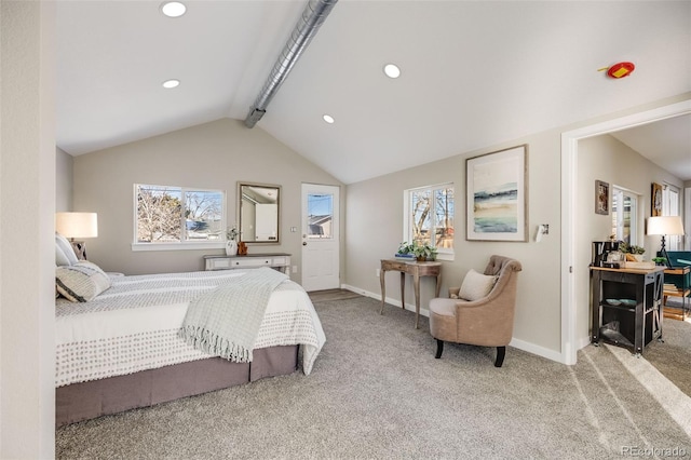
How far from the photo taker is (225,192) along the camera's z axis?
16.1 ft

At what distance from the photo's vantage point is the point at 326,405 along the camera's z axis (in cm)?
202

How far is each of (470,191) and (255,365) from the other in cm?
280

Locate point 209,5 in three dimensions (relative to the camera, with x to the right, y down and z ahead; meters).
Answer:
(-0.90, -1.49, 2.07)

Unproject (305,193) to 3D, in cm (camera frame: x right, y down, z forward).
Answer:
(-73, -65, 561)

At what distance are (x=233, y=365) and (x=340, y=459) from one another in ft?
3.47

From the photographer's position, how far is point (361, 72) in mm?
2986

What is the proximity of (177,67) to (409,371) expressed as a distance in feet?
10.6

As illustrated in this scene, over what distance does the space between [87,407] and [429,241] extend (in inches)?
148

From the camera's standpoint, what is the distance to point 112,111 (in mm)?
3086

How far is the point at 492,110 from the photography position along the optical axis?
9.33ft

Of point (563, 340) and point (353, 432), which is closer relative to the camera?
point (353, 432)

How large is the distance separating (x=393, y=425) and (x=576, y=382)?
153 centimetres

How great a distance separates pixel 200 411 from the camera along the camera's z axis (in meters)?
1.94

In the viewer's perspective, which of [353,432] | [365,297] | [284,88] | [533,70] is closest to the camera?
[353,432]

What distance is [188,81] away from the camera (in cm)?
306

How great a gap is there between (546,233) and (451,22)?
195 centimetres

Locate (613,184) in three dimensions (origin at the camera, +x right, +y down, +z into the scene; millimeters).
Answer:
(3041, -520, 3527)

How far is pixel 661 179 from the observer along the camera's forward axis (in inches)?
191

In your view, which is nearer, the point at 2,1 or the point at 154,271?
the point at 2,1

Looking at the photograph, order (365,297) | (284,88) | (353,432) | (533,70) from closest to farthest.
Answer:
1. (353,432)
2. (533,70)
3. (284,88)
4. (365,297)

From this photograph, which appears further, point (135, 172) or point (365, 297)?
point (365, 297)

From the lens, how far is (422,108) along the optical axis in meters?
3.16
